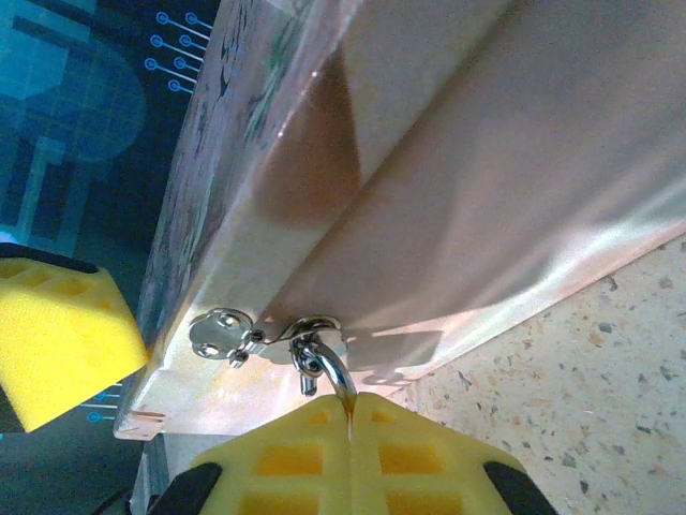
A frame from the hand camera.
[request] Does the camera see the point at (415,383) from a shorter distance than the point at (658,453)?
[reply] nope
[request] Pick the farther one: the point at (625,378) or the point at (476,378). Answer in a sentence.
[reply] Between the point at (625,378) and the point at (476,378), the more distant from the lens is the point at (476,378).
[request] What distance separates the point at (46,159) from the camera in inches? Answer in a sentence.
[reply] Relative to the camera, the point at (46,159) sits at a depth of 23.6 in.
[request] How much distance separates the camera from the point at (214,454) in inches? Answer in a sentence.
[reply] In this image, the depth of the point at (214,454) is roughly 2.7 in.
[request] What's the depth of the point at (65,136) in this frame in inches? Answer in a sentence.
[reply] The estimated depth of the point at (65,136) from the camera is 24.0 in.
